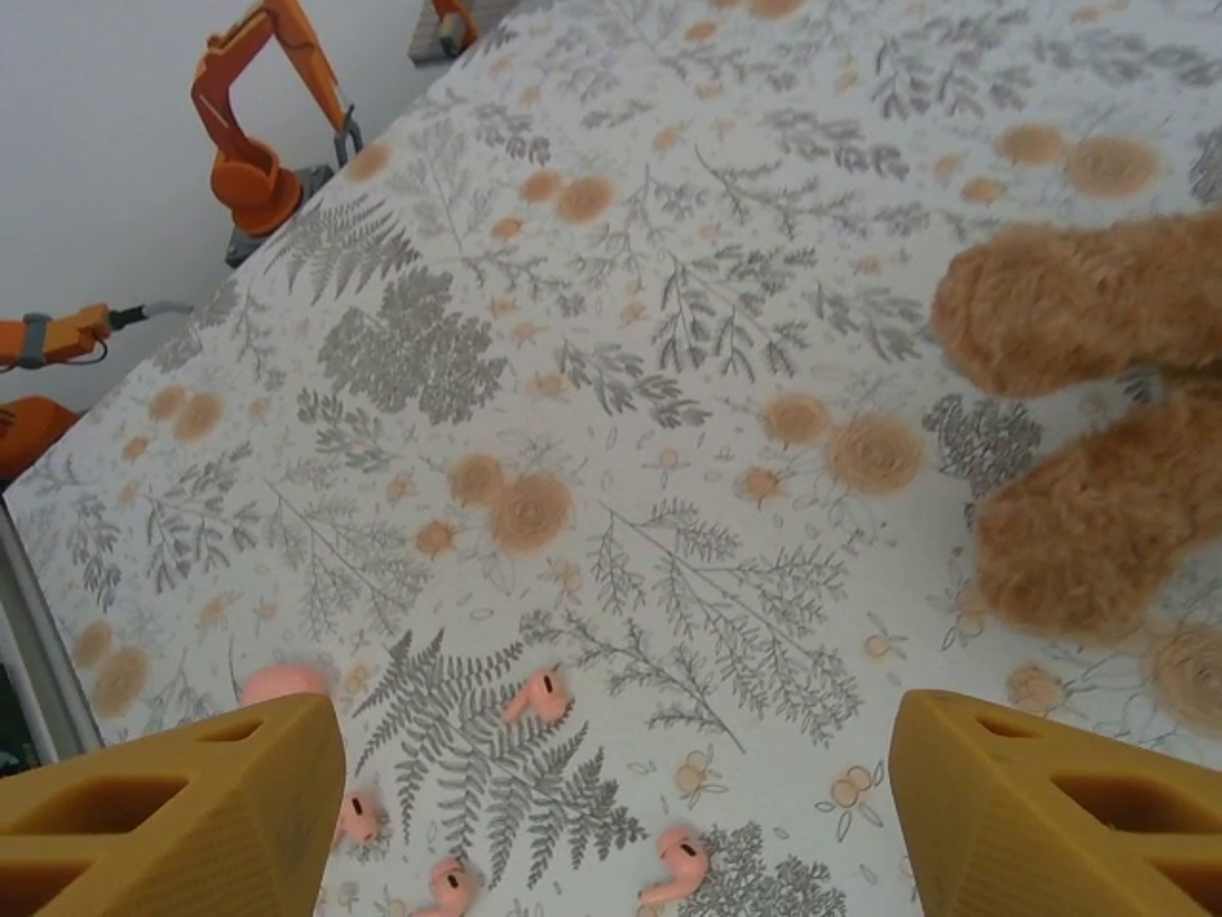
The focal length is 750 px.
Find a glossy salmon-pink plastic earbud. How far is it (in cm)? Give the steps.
Location: (545, 692)
Endpoints: (516, 695), (568, 695)
Apparent size = 568 - 516 = 52 px
True size ≈ 2.4 cm
Depth = focal length * true size / apparent size = 750 * 2.4 / 52 = 34.6 cm
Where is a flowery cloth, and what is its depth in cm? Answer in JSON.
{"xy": [583, 390], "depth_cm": 41.9}
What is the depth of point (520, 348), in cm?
45.0
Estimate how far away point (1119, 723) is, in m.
0.27
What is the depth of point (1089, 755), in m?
0.07
